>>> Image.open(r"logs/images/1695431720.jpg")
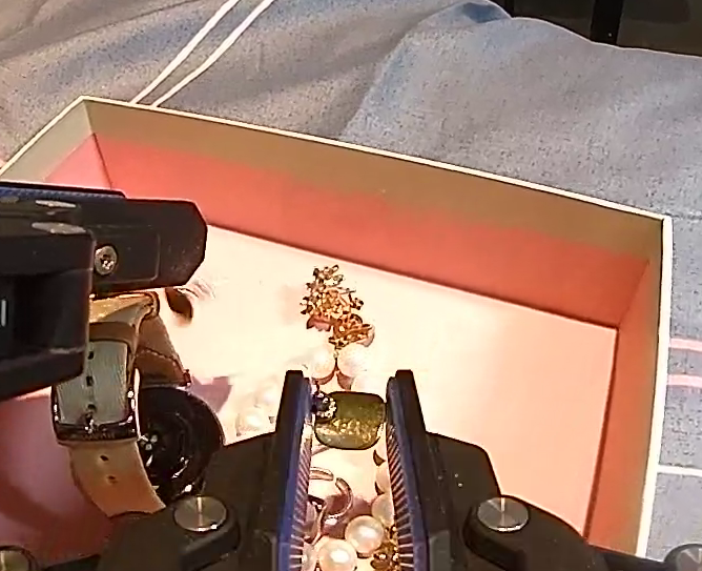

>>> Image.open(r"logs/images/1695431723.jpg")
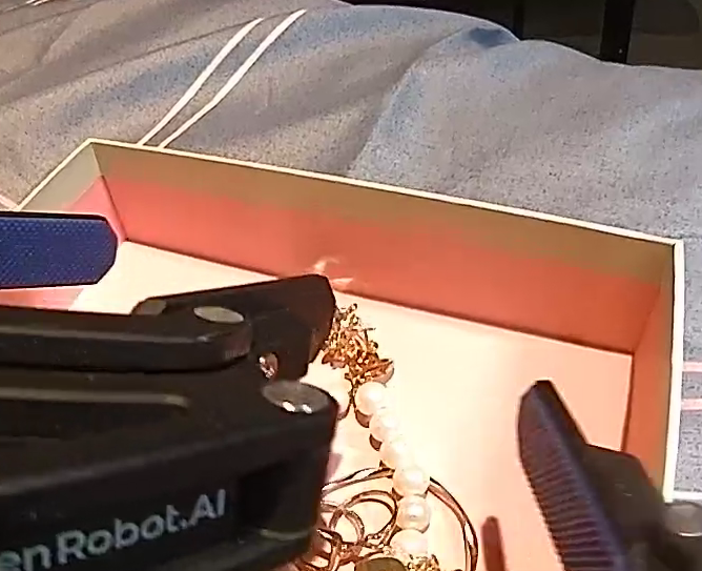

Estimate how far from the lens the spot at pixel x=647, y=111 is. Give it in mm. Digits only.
268
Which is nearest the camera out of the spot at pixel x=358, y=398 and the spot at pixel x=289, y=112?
spot at pixel x=358, y=398
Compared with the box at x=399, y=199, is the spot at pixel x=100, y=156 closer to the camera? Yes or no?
No.
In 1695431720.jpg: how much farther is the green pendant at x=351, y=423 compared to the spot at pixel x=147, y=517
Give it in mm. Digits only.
94
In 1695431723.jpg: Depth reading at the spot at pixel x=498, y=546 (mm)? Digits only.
155
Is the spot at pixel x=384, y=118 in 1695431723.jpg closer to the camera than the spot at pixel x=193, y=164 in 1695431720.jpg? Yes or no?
No.
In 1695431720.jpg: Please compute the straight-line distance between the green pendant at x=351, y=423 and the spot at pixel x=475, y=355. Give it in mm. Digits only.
45
